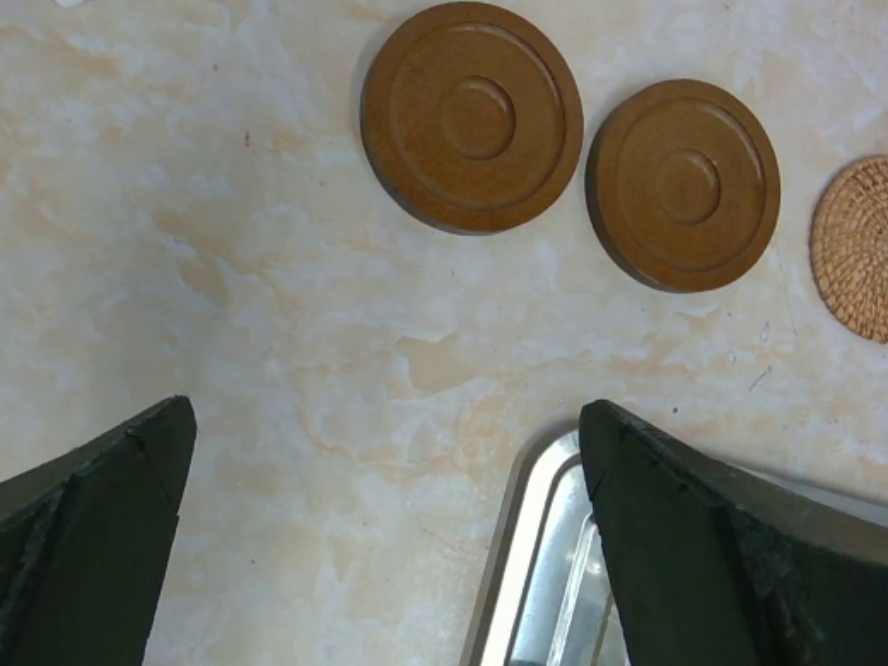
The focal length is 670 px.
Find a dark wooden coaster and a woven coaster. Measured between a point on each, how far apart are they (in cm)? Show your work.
Dark wooden coaster: pixel (470, 96), depth: about 31.6 cm
Woven coaster: pixel (864, 233), depth: about 37.1 cm
Offset in the image plane: about 23.7 cm
Depth offset = 37.1 - 31.6 = 5.5 cm
Straight-line distance = sqrt(offset in the image plane^2 + depth offset^2) = sqrt(23.7^2 + 5.5^2) = 24.3 cm
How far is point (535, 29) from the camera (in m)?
0.32
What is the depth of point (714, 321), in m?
0.35
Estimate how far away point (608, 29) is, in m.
0.34
